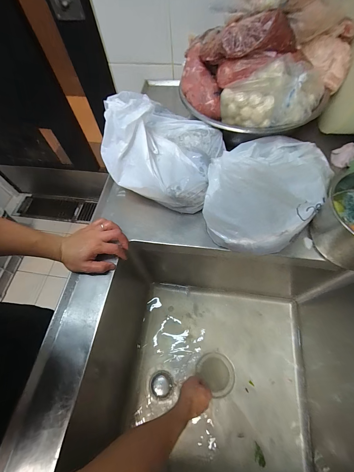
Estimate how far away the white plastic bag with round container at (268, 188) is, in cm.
41.8
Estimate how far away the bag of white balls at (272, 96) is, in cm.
47.7
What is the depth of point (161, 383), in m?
0.648
